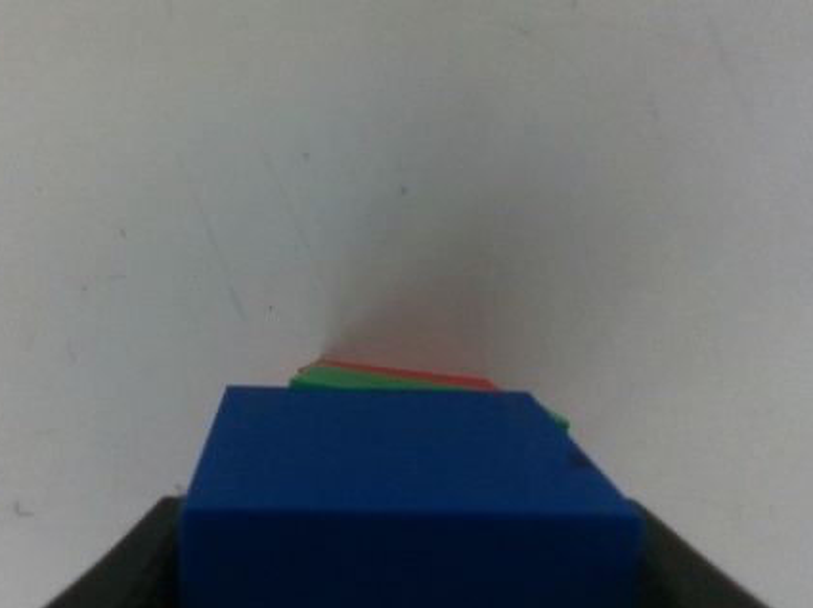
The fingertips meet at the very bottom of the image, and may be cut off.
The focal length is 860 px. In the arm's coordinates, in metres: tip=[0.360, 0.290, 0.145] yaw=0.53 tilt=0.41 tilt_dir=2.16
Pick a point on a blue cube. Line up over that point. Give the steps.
Blue cube: pixel (410, 532)
Spot straight below the gripper: (381, 581)
Gap right in the picture ≈ 0.004 m
Gap up in the picture ≈ 0.008 m
Picture right, in the arm's axes = (cos(yaw), sin(yaw)) = (cos(0.53), sin(0.53)) = (0.863, 0.506)
Picture up, in the arm's axes = (-sin(yaw), cos(yaw)) = (-0.506, 0.863)
Move = gap right × picture right + gap up × picture up = 0.004 × (0.863, 0.506) + 0.008 × (-0.506, 0.863) = (-0.001, 0.009) m
New position = tip + move = (0.360, 0.290) + (-0.001, 0.009) = (0.359, 0.299) m
Distance to move = √((-0.001)² + 0.009²) = 0.009 m
Already lined up (within 0.02 m)? 0.009 < 0.02, so yes
